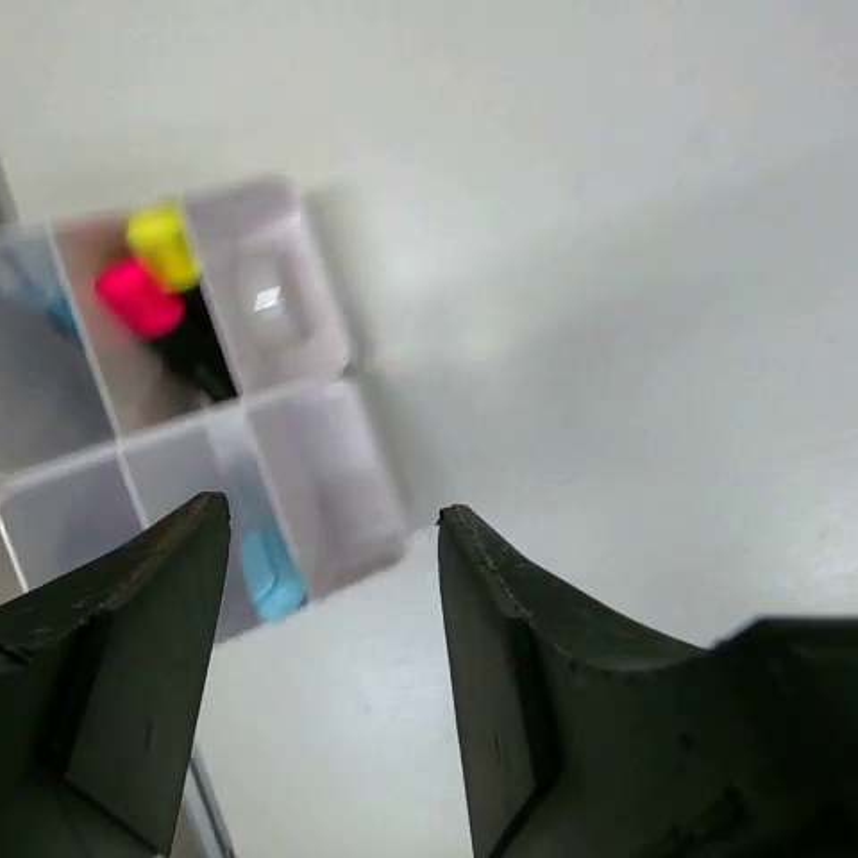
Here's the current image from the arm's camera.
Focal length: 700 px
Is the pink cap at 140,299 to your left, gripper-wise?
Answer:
Yes
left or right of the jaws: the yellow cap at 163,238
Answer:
Left
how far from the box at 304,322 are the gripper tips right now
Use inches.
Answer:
9.7 in
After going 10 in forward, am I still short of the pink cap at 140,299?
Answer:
No
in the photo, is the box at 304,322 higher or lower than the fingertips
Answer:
Higher
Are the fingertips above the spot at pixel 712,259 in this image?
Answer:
No
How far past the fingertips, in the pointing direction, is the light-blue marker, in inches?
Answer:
2.6 in
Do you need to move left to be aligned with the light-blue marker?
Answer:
Yes
